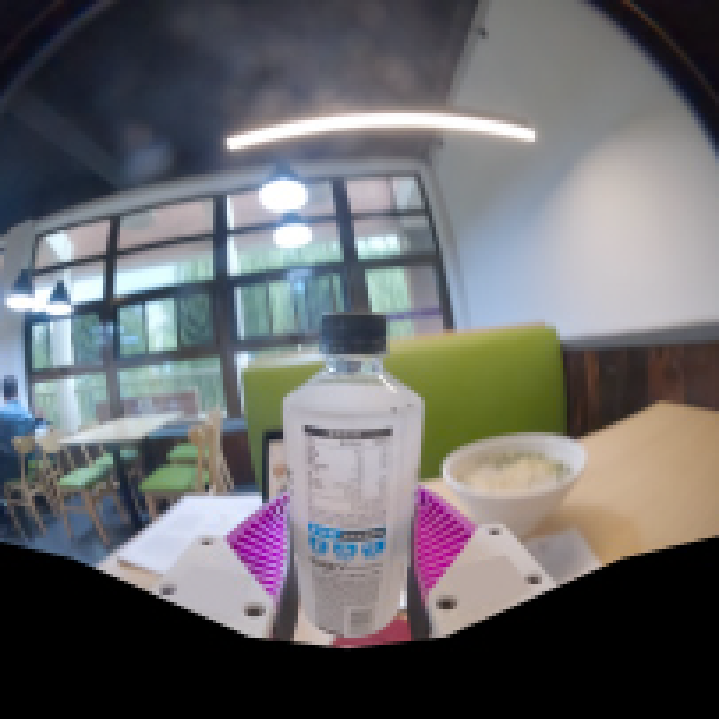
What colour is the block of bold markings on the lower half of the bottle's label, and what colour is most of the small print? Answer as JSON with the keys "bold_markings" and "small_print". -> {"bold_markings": "blue", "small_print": "black"}
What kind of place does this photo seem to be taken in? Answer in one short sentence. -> It seems to be a casual restaurant or café with tables, chairs and large windows.
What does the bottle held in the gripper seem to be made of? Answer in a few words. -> Clear plastic
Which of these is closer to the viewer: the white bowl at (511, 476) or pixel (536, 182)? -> the white bowl at (511, 476)
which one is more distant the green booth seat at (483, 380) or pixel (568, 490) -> the green booth seat at (483, 380)
